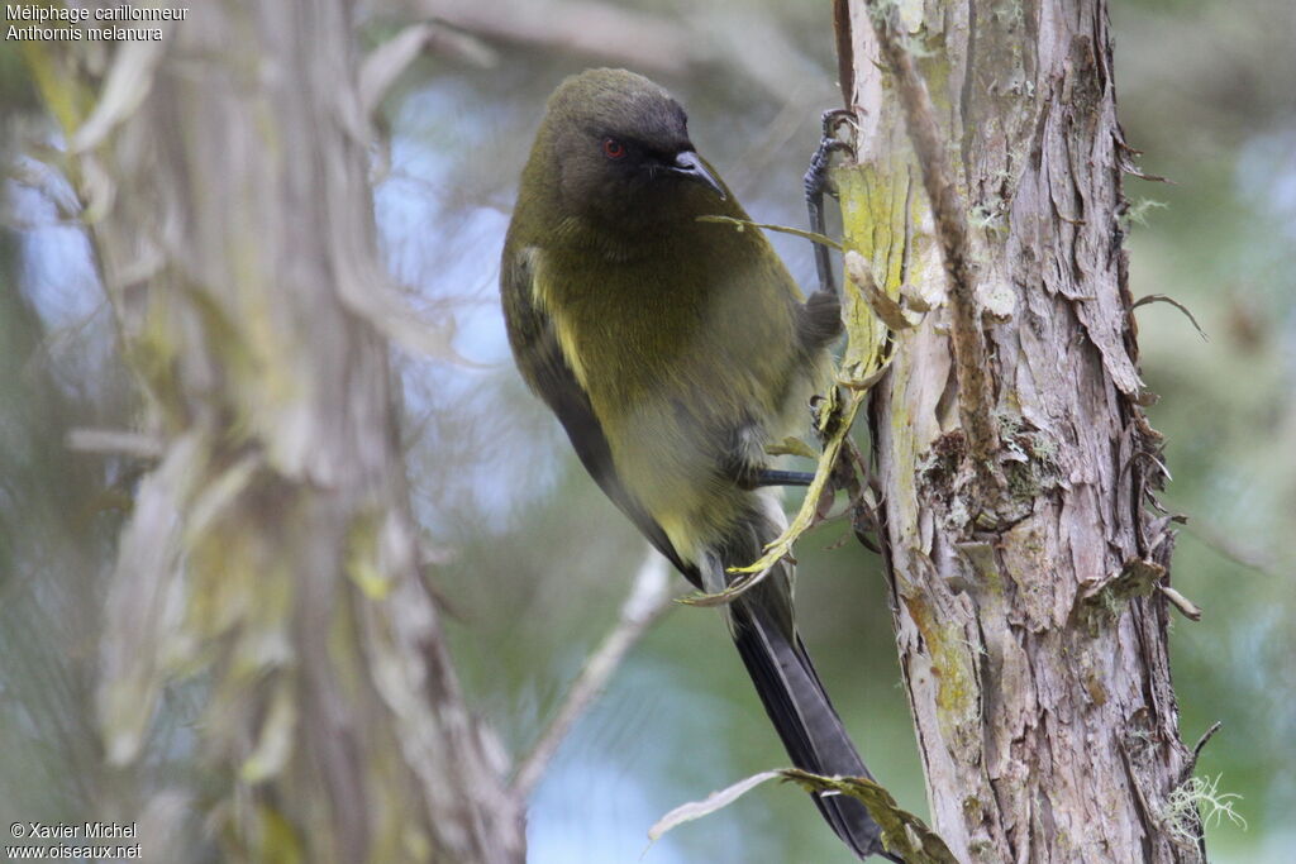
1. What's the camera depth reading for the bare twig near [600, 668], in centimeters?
48.7
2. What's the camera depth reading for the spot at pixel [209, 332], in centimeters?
41.3
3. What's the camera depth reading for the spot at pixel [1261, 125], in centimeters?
71.9
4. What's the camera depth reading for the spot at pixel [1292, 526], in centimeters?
63.0
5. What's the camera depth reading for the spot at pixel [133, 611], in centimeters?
40.4
